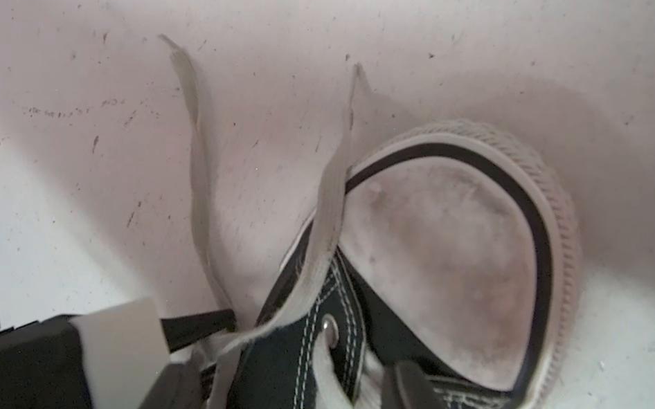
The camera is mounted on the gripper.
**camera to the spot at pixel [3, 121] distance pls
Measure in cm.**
33.9 centimetres

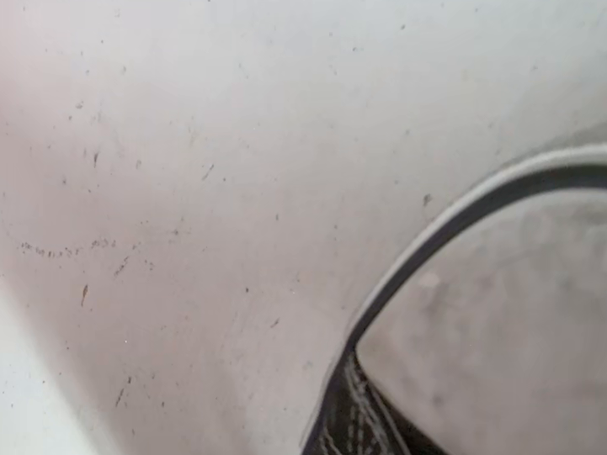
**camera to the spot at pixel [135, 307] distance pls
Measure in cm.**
23.4 centimetres

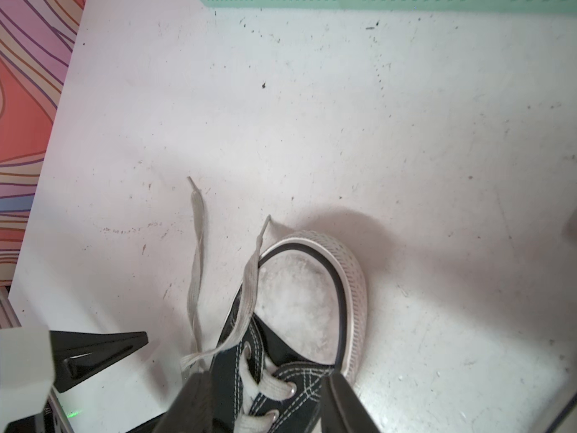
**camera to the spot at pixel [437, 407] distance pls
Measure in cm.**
14.9 centimetres

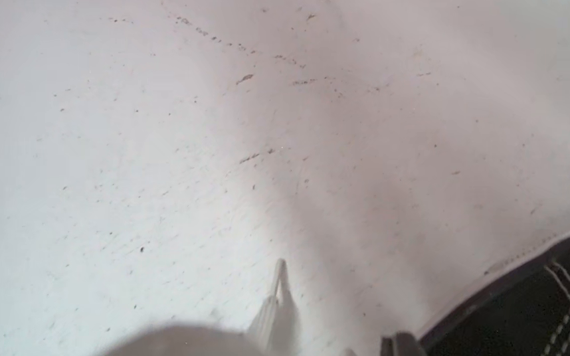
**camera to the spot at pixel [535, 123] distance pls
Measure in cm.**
20.2 centimetres

